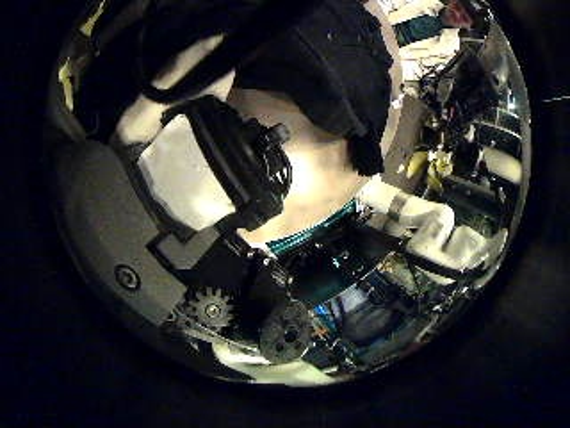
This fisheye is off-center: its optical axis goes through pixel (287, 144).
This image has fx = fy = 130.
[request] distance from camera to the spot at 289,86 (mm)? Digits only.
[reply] 198
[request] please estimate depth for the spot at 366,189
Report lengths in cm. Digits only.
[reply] 39.3
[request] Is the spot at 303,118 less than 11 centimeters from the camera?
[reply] No.
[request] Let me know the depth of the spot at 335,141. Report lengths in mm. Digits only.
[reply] 268
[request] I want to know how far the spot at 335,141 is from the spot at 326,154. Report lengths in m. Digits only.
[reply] 0.032
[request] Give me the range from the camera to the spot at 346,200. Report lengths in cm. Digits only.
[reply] 31.6
